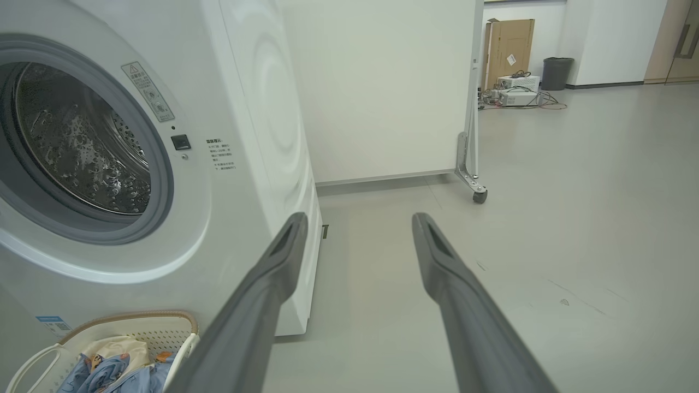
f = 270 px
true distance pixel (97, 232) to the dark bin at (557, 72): 3409 millimetres
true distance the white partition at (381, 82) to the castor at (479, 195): 533 millimetres
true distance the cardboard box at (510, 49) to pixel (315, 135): 2709 millimetres
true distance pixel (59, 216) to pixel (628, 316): 1136 millimetres
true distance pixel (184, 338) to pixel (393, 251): 571 millimetres
